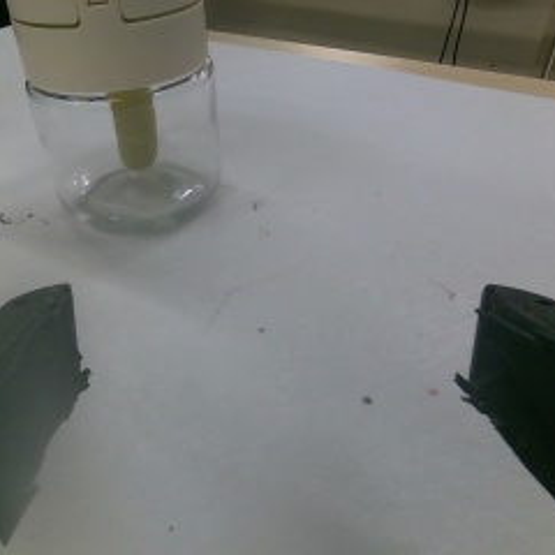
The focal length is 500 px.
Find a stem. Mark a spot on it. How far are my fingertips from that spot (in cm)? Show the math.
Where the fingertips would meet: pixel (267, 306), depth ≈ 11.2 cm
Stem: pixel (132, 128), depth ≈ 21.0 cm
Ahead = object depth - fingertip depth = 21.0 - 11.2 = 9.8 cm
Right of the fingertips ≈ -4.9 cm
Down from the fingertips ≈ -6.9 cm
Straight-line distance = √(ahead² + right² + down²) = √(9.8² + (-4.9)² + (-6.9)²) = 12.9 cm
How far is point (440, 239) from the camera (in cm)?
22.8
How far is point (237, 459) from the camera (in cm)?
15.0
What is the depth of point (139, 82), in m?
0.199
